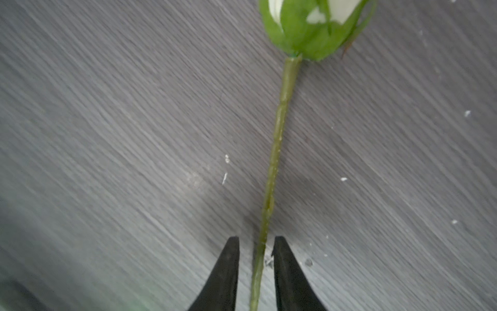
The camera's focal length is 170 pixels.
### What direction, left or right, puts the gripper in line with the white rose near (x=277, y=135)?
right

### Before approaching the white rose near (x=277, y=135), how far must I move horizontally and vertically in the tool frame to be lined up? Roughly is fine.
right: 1 centimetre, up: 5 centimetres

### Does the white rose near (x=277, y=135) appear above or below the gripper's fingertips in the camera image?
above

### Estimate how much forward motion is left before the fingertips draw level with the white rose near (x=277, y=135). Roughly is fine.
~3 centimetres

